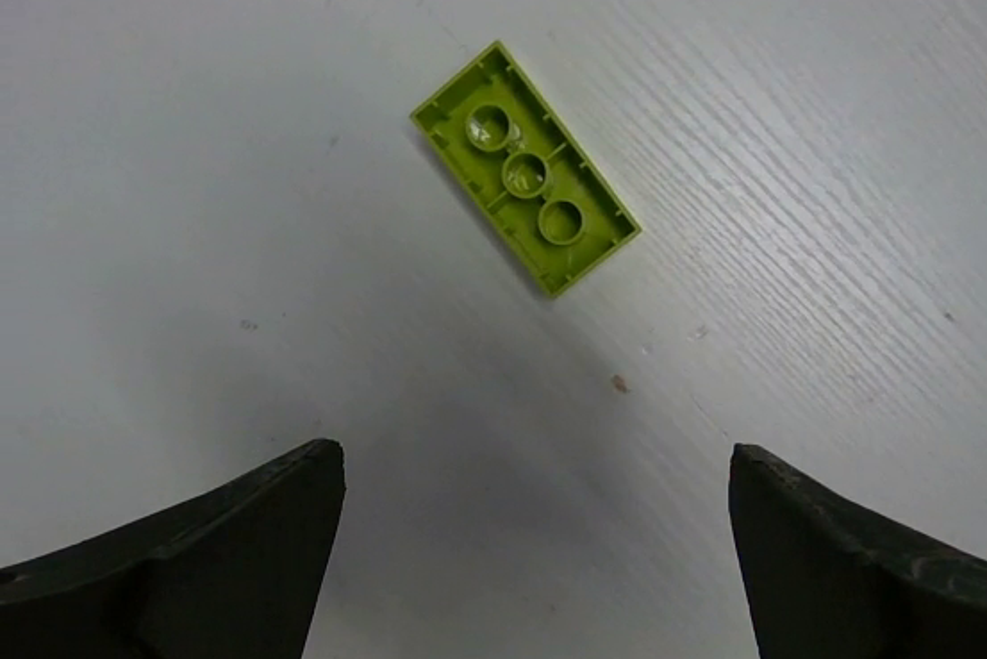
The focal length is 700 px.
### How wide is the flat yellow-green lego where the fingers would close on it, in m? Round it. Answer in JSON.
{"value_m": 0.03}

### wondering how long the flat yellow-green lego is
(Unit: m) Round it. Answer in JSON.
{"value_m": 0.06}

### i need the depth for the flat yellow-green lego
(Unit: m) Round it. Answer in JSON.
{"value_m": 0.20}

